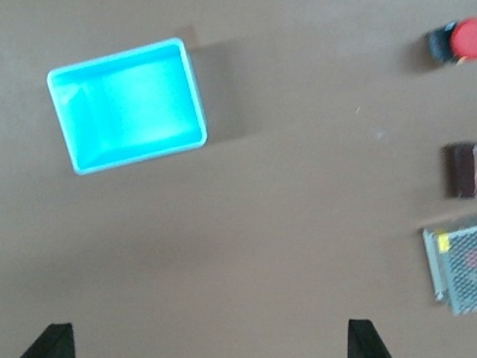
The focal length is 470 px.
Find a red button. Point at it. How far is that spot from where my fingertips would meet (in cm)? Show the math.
Where the fingertips would meet: pixel (213, 332), depth ≈ 16.4 cm
Red button: pixel (471, 41), depth ≈ 44.2 cm
Forward = object depth - fingertip depth = 44.2 - 16.4 = 27.8 cm
Right of the fingertips ≈ 23.0 cm
Down from the fingertips ≈ -17.3 cm
Total distance = √(forward² + right² + down²) = √(27.8² + 23.0² + (-17.3)²) = 40.0 cm
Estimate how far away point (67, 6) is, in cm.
52.4
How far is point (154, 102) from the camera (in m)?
0.539
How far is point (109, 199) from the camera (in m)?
0.563
